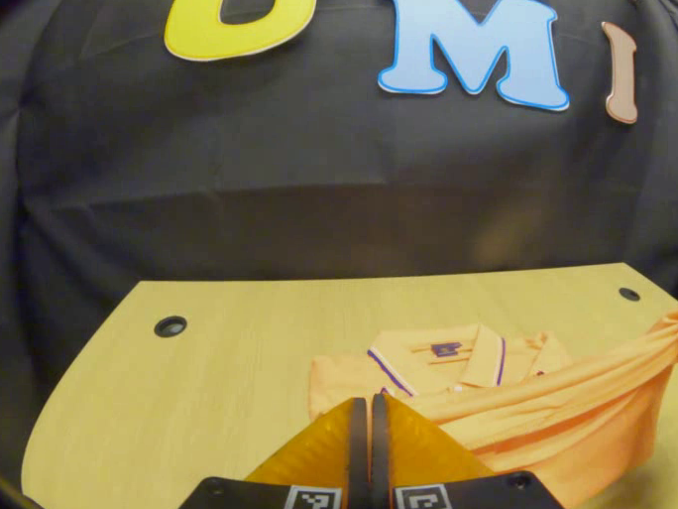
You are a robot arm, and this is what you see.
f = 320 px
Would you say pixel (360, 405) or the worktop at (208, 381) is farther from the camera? The worktop at (208, 381)
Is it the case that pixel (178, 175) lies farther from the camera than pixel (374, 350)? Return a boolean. True
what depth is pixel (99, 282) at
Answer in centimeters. Roughly 62.5 centimetres
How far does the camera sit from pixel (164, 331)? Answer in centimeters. Roughly 43.2 centimetres
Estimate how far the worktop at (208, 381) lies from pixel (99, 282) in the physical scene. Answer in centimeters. Roughly 53.0 centimetres
